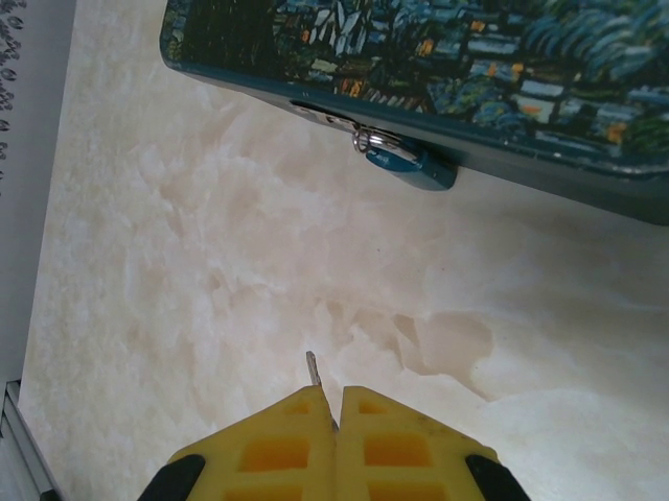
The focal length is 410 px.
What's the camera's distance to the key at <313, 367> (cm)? 18.7 cm
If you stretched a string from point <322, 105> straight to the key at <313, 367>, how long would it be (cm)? 12.4 cm
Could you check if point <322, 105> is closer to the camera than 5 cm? No
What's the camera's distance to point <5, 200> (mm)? 502 mm
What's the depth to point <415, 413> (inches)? 3.0 in
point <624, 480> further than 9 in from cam No
